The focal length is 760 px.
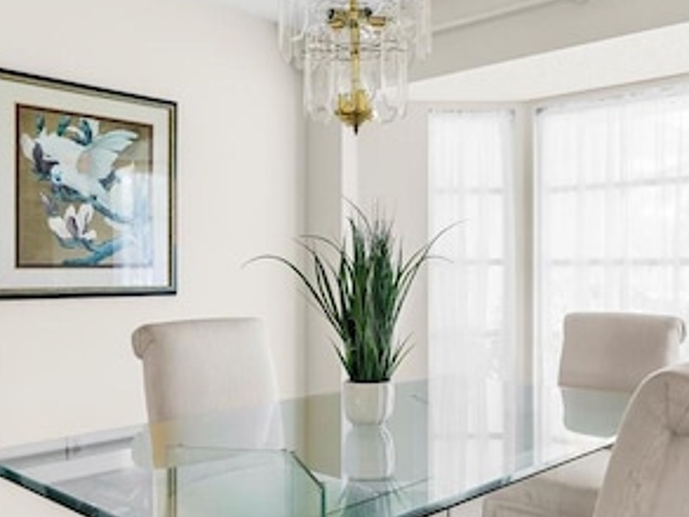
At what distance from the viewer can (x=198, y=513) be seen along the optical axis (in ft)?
5.16

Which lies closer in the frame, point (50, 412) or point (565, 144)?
point (50, 412)

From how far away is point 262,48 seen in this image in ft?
13.9

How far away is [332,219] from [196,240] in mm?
755

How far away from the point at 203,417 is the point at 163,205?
1.54m

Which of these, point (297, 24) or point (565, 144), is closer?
point (297, 24)

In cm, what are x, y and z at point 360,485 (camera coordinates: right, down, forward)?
(4, 51, 171)

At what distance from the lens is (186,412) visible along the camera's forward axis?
2536 mm

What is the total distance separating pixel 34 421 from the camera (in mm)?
3321

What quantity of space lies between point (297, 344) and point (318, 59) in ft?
7.85

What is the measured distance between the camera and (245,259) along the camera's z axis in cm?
415

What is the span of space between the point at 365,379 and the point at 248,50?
8.15 ft

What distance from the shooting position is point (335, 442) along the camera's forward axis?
6.94ft

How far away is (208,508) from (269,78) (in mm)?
3071

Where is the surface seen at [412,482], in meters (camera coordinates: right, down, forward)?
(0.16, 0.51, 1.71)

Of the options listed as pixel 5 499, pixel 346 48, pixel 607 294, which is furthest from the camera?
pixel 607 294

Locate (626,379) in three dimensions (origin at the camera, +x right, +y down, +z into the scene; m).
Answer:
(1.07, 0.46, 2.80)

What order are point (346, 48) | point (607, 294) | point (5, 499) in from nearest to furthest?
point (346, 48) → point (5, 499) → point (607, 294)

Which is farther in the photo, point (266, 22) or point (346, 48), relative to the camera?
point (266, 22)

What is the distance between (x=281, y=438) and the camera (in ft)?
7.22

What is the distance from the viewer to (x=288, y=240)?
4.34 m

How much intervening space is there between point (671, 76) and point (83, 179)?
2798 millimetres

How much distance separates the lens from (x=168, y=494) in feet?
5.59
